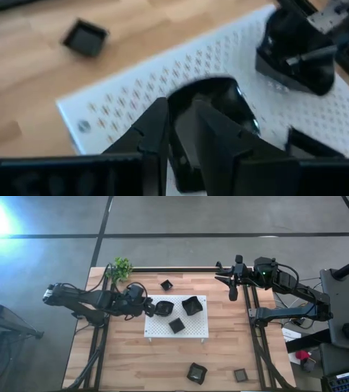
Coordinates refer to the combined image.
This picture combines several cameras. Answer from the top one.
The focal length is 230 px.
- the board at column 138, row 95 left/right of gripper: left
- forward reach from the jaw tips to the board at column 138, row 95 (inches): 3.9
